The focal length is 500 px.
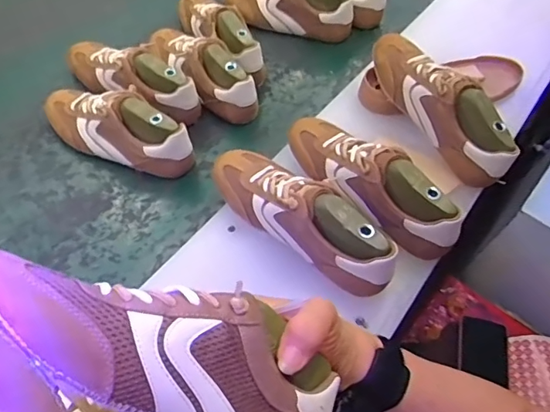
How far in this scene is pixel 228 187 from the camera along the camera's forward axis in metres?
0.58

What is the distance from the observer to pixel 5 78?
852 millimetres

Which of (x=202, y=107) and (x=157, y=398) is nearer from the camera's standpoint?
(x=157, y=398)

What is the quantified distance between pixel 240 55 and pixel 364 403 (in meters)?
0.58

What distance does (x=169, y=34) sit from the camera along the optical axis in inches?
33.56

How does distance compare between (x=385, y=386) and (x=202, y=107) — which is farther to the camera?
(x=202, y=107)

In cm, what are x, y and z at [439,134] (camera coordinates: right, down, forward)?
(21.0, -9.1, 63.6)

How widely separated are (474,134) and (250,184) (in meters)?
0.29

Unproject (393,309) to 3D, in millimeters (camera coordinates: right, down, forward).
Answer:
(131, 115, 548)

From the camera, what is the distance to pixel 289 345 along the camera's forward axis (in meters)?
0.31

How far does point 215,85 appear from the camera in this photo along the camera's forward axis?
753 mm

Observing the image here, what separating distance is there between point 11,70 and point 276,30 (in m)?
0.48

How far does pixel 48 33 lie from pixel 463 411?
3.187ft

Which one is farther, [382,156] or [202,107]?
[202,107]

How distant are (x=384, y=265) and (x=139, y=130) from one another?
1.236ft

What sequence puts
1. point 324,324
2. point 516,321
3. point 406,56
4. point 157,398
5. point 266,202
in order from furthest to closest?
point 516,321
point 406,56
point 266,202
point 324,324
point 157,398

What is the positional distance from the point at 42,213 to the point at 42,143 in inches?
5.05

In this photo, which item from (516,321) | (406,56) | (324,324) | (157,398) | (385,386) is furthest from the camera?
(516,321)

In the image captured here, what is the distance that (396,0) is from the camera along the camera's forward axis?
3.657ft

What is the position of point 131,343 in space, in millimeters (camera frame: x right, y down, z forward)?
(-74, 71, 257)

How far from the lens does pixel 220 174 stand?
593 mm

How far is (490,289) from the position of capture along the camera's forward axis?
93.3cm

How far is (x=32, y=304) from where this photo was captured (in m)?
0.24
